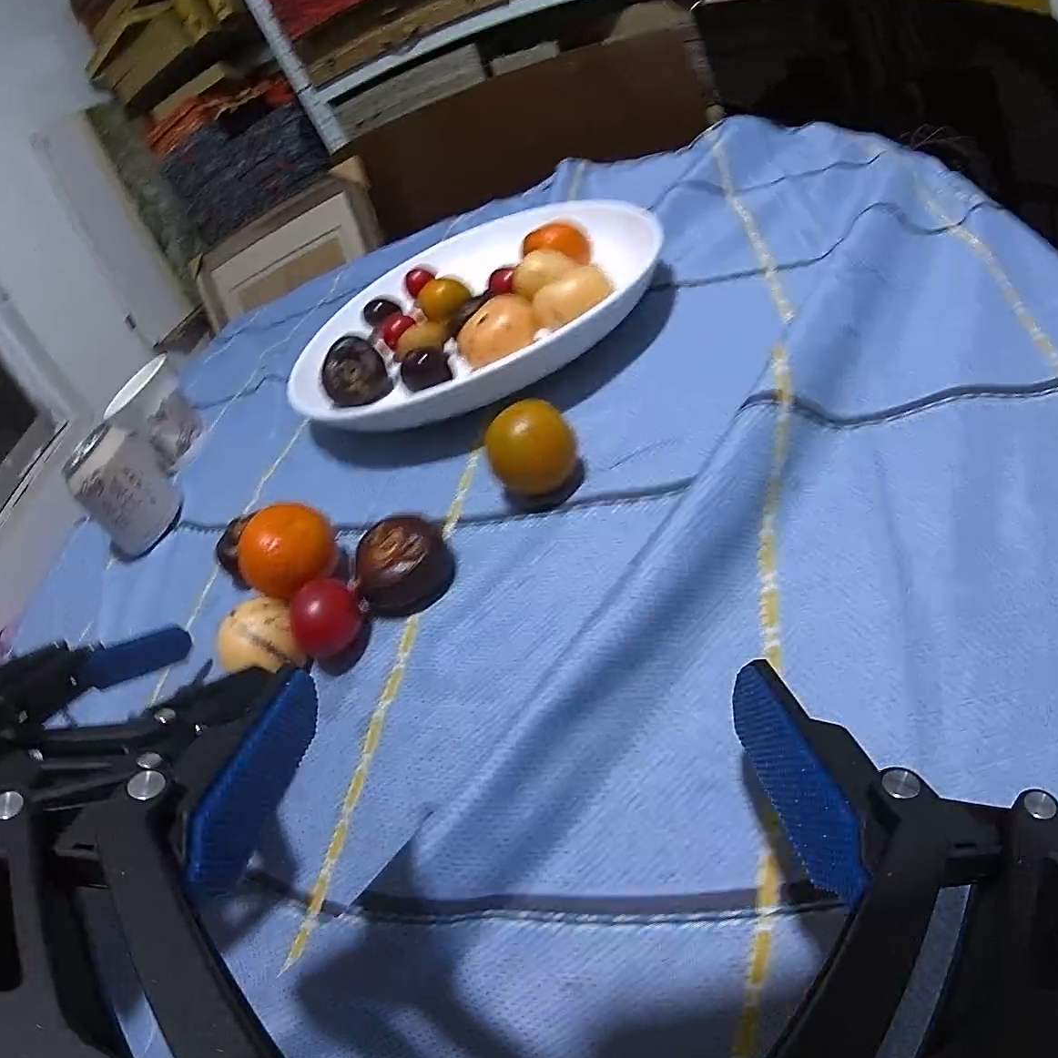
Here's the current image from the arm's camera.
[request] Teleop here, how wide is the amber fruit seen at column 531, row 442 so I can set the jaws, in centimetres? Digits only.
[reply] 3.4
[request] Of the orange seen at column 288, row 545 and the can seen at column 116, row 480, which is a longer way from the camera?
[reply] can
[request] Tell me how far it is between the plate seen at column 622, row 233 and the can seen at column 116, row 480. [centimetres] Digits only.
[reply] 38.4
